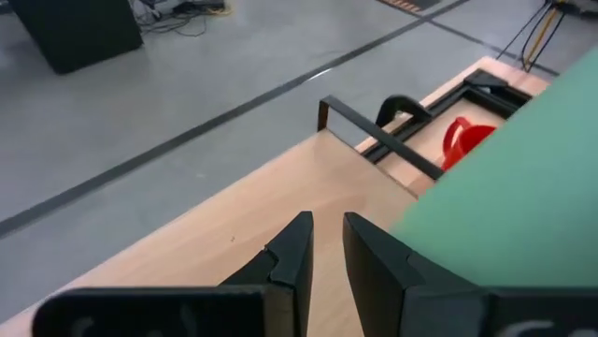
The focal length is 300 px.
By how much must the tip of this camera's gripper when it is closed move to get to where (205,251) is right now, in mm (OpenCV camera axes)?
(-69, 30, 75)

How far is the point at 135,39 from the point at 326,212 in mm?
2469

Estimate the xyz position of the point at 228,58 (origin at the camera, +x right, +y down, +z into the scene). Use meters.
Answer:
(-0.516, -0.794, 2.123)

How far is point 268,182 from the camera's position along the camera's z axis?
0.22 meters

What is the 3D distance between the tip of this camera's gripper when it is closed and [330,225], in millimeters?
93

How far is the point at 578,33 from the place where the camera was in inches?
100.89

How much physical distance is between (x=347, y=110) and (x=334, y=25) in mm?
2527

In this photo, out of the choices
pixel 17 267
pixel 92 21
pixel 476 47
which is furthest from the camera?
pixel 476 47

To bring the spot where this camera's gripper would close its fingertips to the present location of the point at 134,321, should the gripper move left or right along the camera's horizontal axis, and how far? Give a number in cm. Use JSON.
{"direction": "left", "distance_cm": 3.0}

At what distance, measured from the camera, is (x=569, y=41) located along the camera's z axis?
8.070 feet

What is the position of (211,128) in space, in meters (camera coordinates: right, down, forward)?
(-0.493, -0.234, 1.657)

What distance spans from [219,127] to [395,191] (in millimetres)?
1555

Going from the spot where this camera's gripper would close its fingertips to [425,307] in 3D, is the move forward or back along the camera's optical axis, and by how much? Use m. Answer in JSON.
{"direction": "back", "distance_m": 0.059}

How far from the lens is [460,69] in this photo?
211.3 cm

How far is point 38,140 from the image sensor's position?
1.56 m

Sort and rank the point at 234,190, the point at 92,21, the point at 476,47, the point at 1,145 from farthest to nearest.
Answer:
the point at 476,47 > the point at 92,21 > the point at 1,145 > the point at 234,190

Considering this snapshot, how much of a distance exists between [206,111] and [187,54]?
2.216 ft

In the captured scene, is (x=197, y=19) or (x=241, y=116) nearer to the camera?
(x=241, y=116)

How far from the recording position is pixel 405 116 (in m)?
0.49

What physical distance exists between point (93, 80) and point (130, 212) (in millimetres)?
1151

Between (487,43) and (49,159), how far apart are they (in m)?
3.00

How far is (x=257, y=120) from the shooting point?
5.618 ft

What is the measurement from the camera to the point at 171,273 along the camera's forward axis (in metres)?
0.17

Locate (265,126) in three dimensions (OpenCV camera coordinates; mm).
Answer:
(-199, -247, 1680)

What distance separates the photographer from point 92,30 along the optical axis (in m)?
1.92

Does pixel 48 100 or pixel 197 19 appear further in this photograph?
pixel 197 19
